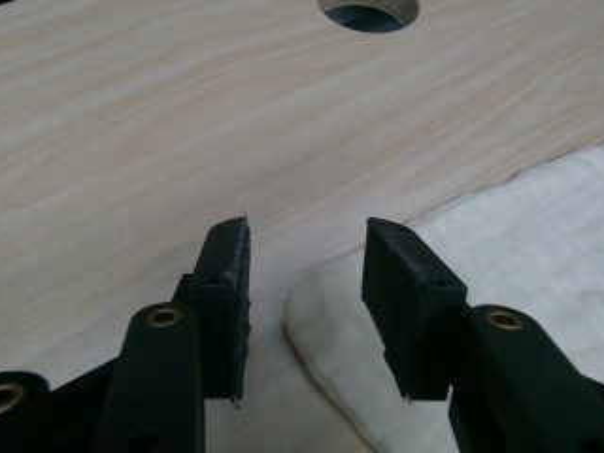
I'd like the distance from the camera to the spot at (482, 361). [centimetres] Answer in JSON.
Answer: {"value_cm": 6.4}
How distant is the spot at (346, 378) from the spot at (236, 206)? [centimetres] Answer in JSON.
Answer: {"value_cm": 6.4}
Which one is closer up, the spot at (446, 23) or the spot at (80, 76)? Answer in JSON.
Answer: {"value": "spot at (80, 76)"}
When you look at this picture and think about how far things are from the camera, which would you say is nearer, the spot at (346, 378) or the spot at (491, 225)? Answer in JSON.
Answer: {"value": "spot at (346, 378)"}
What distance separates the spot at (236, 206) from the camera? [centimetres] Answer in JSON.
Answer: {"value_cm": 13.8}
